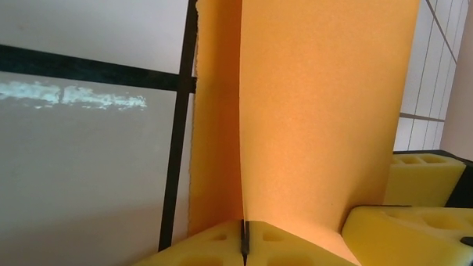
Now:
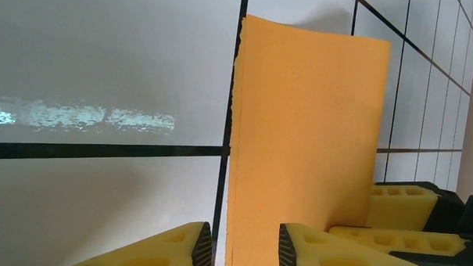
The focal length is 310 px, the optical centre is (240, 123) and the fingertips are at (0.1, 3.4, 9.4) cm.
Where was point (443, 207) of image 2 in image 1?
[472, 176]
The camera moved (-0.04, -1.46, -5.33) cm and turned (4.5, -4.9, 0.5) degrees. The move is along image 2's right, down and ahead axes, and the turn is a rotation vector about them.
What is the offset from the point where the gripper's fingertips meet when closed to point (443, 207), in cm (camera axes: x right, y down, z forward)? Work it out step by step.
In image 1: (472, 176)
Lens distortion: small
With the camera's turn undone = (472, 176) rotated by (-4.5, 4.9, -0.5) degrees = (522, 204)
Parallax in x = 522 - 443 = 79 px
Pixels from centre = 522 - 240 = 282 px
Depth = (focal length · move right - pixels from centre · move ahead) / parallax = (310 · (-0.04) - 282 · (-5.33)) / 79 = (-12.4 - (-1503.06)) / 79 = 1490.66 / 79 = 18.9 cm
Right of the camera = (x - centre x) · depth / focal length = (443 - 240) · 18.9 / 310 = 12.4 cm
Down from the camera = (y - centre y) · depth / focal length = (207 - 123) · 18.9 / 310 = 5.1 cm
Offset = (right, down, depth) - fingertips = (12.4, 5.1, 18.9) - (0.1, 3.4, 9.4) = (12.3, 1.7, 9.5) cm
Between the fingers? no
